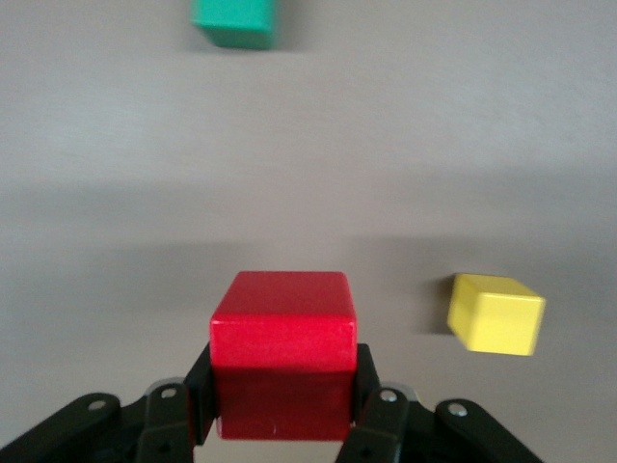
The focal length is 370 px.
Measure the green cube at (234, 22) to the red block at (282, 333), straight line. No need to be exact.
218 millimeters
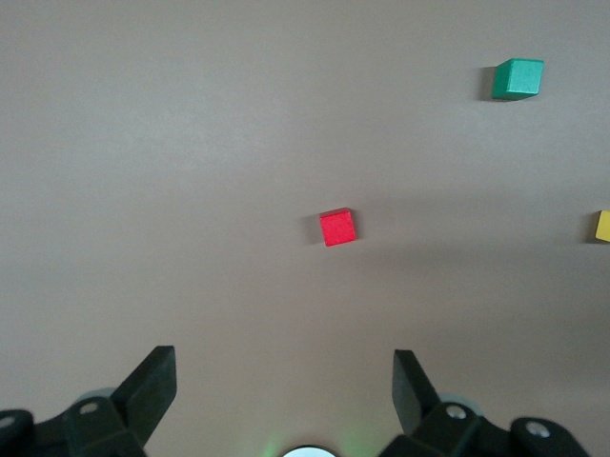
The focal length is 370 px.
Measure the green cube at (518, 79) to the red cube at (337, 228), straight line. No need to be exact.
349 millimeters
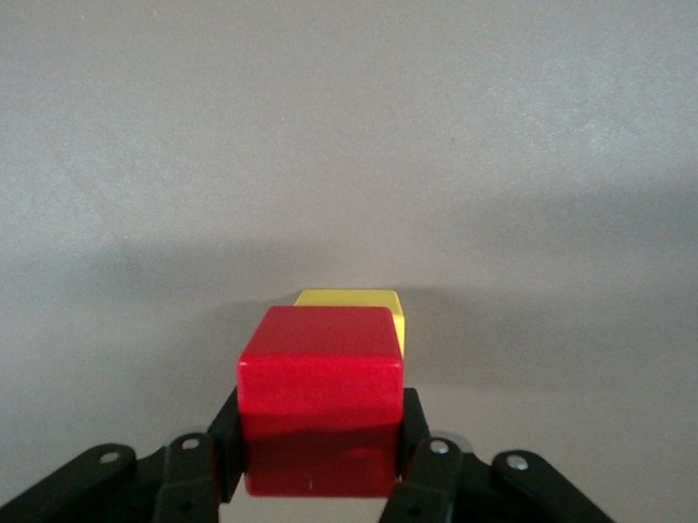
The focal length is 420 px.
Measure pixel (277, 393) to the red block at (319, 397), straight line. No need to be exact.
13 millimeters
